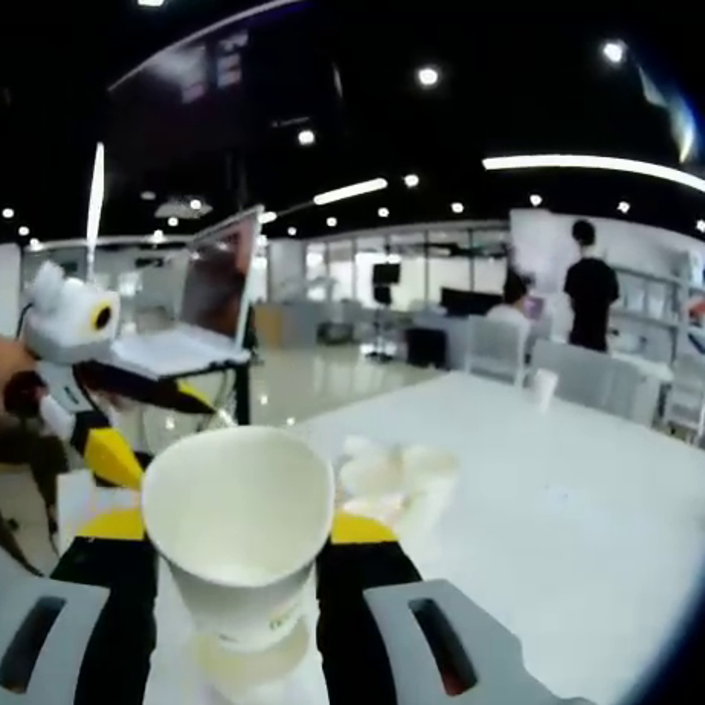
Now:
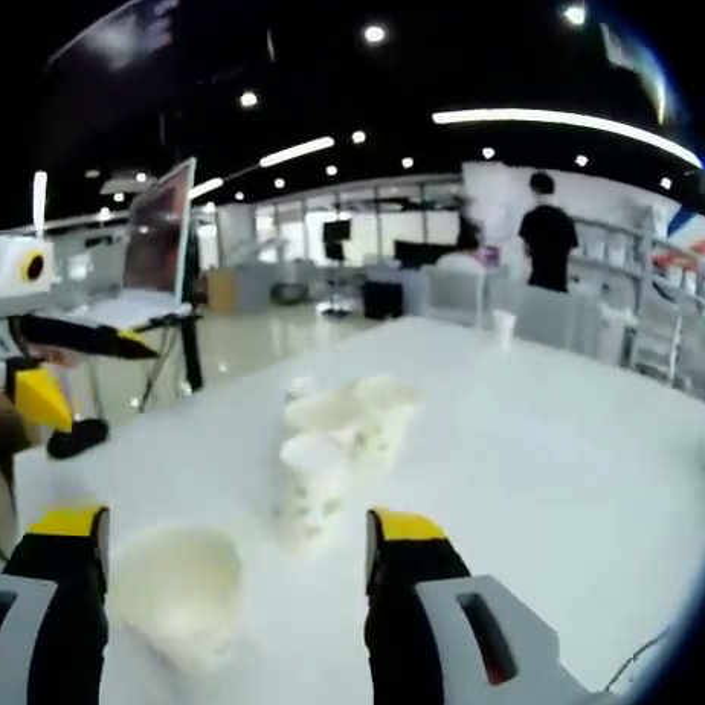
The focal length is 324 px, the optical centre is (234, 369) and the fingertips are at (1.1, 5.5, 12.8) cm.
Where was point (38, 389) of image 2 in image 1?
[113, 451]
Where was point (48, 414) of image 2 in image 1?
[120, 473]
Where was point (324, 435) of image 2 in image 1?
[373, 500]
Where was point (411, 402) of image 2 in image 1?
[454, 471]
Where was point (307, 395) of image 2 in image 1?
[358, 459]
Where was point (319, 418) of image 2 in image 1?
[369, 484]
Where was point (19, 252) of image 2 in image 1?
[88, 304]
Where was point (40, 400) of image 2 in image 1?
[114, 461]
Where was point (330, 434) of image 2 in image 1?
[378, 499]
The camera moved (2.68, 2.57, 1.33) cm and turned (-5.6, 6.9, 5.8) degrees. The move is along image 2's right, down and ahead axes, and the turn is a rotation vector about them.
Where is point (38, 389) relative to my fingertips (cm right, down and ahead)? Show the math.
Same point in image 1: (113, 451)
Lens distortion: too large to triangulate
Estimated depth ≈ 19.2 cm
Right of the camera ≈ -13.3 cm
Down from the camera ≈ 1.4 cm
From the fingertips = (right, down, depth) − fingertips = (-13.3, 1.4, 19.2) − (1.1, 5.5, 12.8) = (-14.4, -4.1, 6.4) cm
Between the fingers? no
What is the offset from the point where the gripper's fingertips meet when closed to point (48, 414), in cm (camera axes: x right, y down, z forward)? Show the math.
Same point in image 1: (120, 473)
Lens distortion: too large to triangulate
Estimated depth ≈ 19.5 cm
Right of the camera ≈ -12.8 cm
Down from the camera ≈ 3.1 cm
From the fingertips = (right, down, depth) − fingertips = (-12.8, 3.1, 19.5) − (1.1, 5.5, 12.8) = (-13.9, -2.4, 6.7) cm
Between the fingers? no
